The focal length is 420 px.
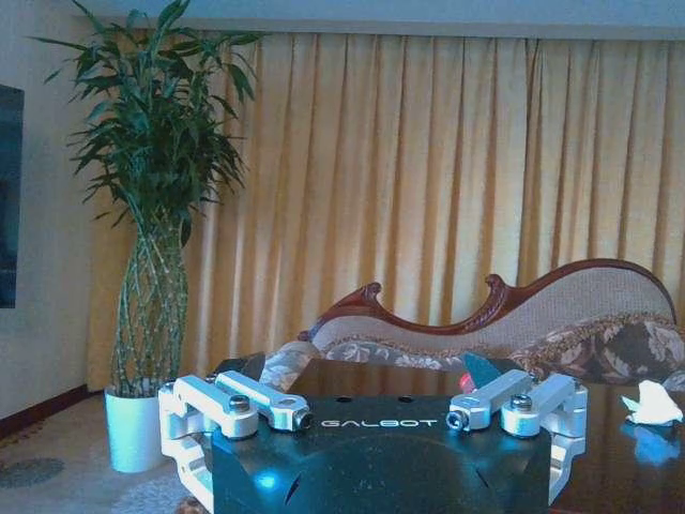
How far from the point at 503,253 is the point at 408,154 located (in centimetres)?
80.3

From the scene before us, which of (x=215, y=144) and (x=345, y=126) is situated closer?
(x=215, y=144)

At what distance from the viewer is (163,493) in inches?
67.58

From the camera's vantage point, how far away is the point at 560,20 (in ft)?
7.196

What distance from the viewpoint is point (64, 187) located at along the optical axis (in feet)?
7.869

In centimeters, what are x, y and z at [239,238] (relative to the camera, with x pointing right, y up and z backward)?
(-64.9, 14.6, -259.9)

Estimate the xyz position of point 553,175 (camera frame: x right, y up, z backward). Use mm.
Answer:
(1228, 510, -2464)

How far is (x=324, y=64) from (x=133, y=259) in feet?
5.219

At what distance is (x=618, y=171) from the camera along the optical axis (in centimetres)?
244.4

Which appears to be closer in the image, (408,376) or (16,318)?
(408,376)

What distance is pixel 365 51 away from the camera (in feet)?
8.309

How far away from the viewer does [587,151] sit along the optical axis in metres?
2.459

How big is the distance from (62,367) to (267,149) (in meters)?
1.786

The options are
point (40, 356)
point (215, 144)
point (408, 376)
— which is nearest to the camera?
point (408, 376)

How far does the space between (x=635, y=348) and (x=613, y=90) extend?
162.7 centimetres

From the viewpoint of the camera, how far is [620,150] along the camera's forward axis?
2441 mm

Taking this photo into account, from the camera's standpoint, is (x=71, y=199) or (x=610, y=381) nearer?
(x=610, y=381)

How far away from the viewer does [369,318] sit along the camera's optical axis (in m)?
1.970

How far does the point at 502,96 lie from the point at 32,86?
254.6cm

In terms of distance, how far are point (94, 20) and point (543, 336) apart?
2412mm

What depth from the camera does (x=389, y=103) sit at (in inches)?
99.29

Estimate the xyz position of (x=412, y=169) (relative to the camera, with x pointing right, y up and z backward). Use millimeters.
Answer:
(405, 549, -2510)

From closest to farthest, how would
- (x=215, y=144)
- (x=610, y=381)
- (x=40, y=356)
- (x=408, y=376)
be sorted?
1. (x=408, y=376)
2. (x=610, y=381)
3. (x=215, y=144)
4. (x=40, y=356)
